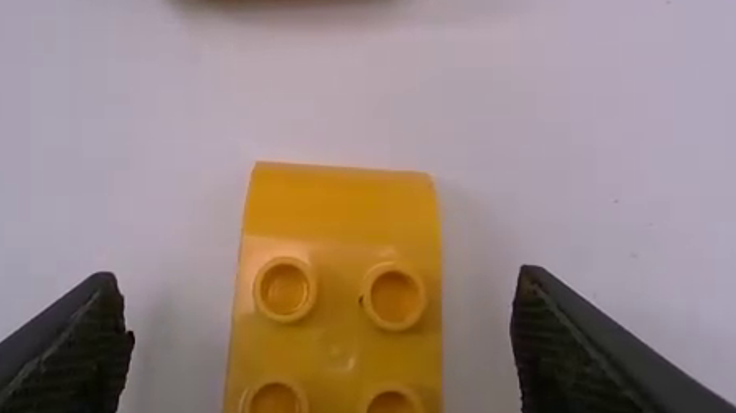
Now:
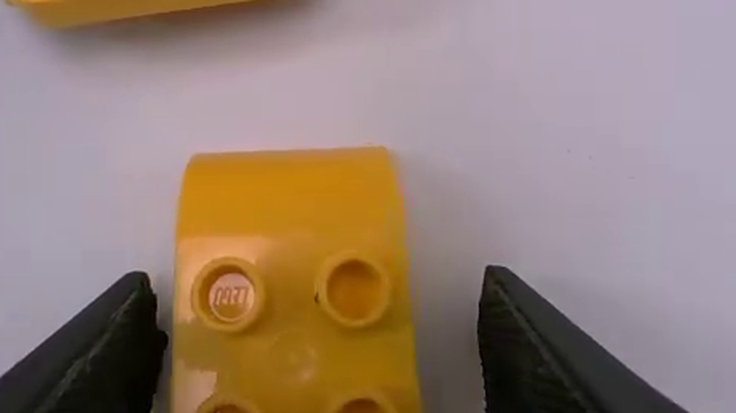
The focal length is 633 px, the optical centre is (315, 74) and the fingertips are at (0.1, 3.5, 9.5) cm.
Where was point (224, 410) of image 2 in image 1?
[272, 392]
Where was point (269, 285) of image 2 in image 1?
[320, 284]
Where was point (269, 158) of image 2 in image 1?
[325, 172]
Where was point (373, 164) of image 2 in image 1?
[418, 189]
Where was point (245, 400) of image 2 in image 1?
[292, 384]
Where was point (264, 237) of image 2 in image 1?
[319, 242]
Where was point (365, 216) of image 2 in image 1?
[410, 232]
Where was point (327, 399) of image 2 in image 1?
[362, 389]
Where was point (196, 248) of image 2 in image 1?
[259, 245]
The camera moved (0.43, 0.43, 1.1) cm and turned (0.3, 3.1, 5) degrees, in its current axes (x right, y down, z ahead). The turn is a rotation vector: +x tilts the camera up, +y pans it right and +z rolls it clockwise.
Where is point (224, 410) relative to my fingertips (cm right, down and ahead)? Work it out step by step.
Same point in image 1: (272, 392)
Lens distortion: small
With the camera's turn undone = (272, 392) rotated by (-0.3, -3.1, -5) degrees = (266, 401)
Disparity in x = 266 - 224 = 42 px
Pixels from centre = 266 - 315 = -49 px
Depth = (focal length * move right - pixels from centre * move ahead) / disparity = (633 * 0.43 - (-49) * 1.1) / 42 = (272.19 - (-53.9)) / 42 = 326.09 / 42 = 7.8 cm
Right of the camera = (x - centre x) * depth / focal length = (224 - 315) * 7.8 / 633 = -1.1 cm
Down from the camera = (y - centre y) * depth / focal length = (410 - 74) * 7.8 / 633 = 4.1 cm
Offset = (right, down, depth) - fingertips = (-1.1, 4.1, 7.8) - (0.1, 3.5, 9.5) = (-1.2, 0.6, -1.7) cm
Between the fingers? yes
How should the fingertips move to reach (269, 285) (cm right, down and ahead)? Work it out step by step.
Same point in image 1: (320, 284)
Lens distortion: small
With the camera's turn undone = (320, 284) rotated by (-0.3, -3.1, -5) degrees = (304, 288)
Disparity in x = 304 - 269 = 35 px
Pixels from centre = 304 - 315 = -11 px
Depth = (focal length * move right - pixels from centre * move ahead) / disparity = (633 * 0.43 - (-11) * 1.1) / 35 = (272.19 - (-12.1)) / 35 = 284.29 / 35 = 8.1 cm
Right of the camera = (x - centre x) * depth / focal length = (269 - 315) * 8.1 / 633 = -0.6 cm
Down from the camera = (y - centre y) * depth / focal length = (285 - 74) * 8.1 / 633 = 2.7 cm
Offset = (right, down, depth) - fingertips = (-0.6, 2.7, 8.1) - (0.1, 3.5, 9.5) = (-0.7, -0.8, -1.4) cm
Between the fingers? maybe
